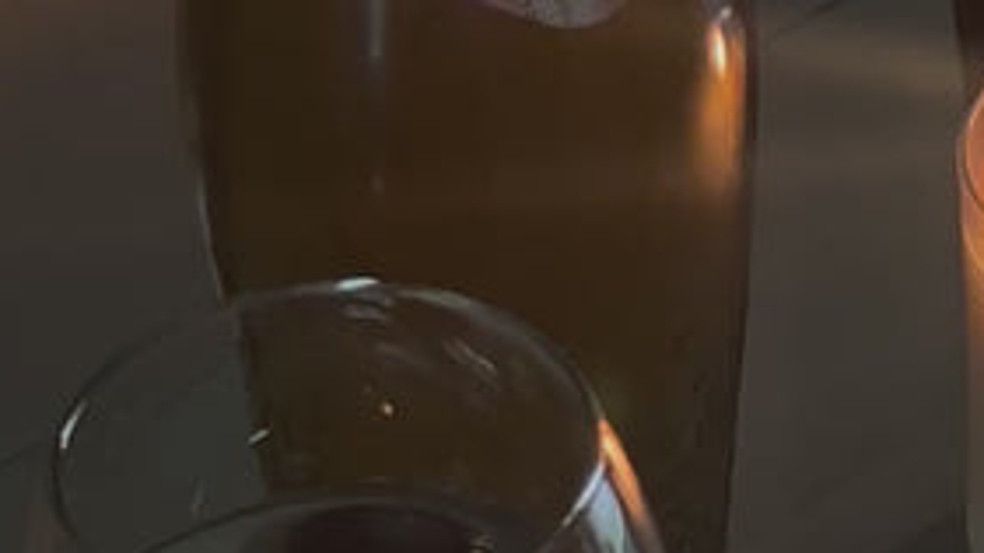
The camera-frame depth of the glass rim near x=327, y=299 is 28.3 inches.
